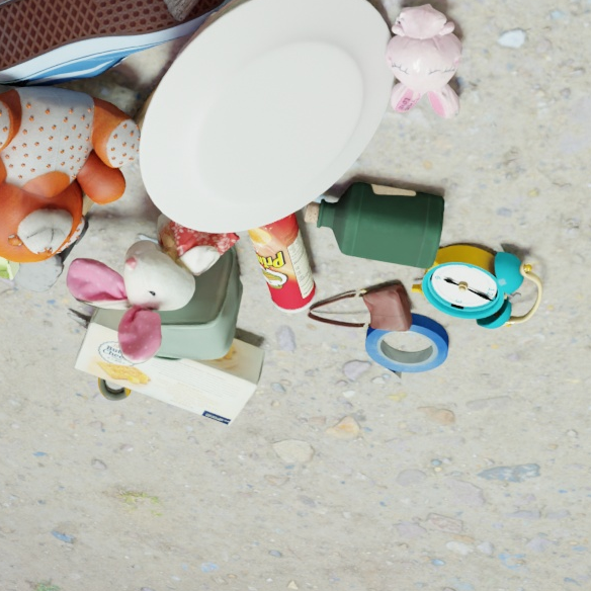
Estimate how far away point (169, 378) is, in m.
1.081
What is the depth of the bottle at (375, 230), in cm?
90.5
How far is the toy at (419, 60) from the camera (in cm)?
77.8
